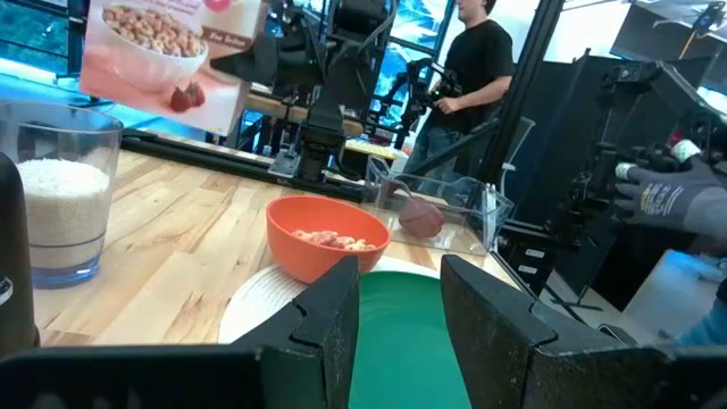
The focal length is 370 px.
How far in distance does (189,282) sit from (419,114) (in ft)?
6.787

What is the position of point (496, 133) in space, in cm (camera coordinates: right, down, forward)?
(27.3, -15.7, 77.1)

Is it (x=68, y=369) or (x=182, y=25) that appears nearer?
(x=68, y=369)

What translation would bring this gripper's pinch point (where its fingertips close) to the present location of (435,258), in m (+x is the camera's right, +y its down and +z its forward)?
(0.106, 0.066, 0.513)

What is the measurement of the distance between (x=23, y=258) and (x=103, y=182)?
0.529 ft

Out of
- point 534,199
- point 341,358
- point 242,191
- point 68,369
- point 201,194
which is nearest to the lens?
point 68,369

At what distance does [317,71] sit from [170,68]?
19.8 cm

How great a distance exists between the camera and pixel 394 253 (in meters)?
0.598

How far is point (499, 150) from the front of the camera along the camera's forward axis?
2.553 feet

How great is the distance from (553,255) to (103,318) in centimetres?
88.0

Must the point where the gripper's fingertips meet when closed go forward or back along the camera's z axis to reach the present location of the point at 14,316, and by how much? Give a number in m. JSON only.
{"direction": "forward", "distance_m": 0.079}

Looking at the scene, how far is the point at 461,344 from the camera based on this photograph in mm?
89

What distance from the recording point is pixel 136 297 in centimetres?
35.0

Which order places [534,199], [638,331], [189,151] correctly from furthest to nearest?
[534,199] > [638,331] > [189,151]

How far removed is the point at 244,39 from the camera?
0.496 meters

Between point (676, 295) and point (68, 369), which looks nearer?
point (68, 369)

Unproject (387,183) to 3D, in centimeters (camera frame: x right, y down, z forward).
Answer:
(3.5, -4.1, 61.8)

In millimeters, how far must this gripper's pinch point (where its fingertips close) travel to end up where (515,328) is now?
48

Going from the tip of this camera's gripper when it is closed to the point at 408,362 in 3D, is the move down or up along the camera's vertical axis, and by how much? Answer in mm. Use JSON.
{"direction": "down", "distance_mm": 128}

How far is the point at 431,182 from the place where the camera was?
705mm

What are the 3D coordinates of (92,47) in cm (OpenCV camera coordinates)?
(-35.7, -20.9, 47.2)

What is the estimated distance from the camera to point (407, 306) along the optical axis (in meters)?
0.415

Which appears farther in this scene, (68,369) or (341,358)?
(341,358)

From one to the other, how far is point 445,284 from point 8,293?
8.46 inches

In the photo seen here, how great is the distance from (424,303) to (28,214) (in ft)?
1.229

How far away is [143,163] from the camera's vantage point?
2.140 feet

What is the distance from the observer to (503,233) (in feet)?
2.857
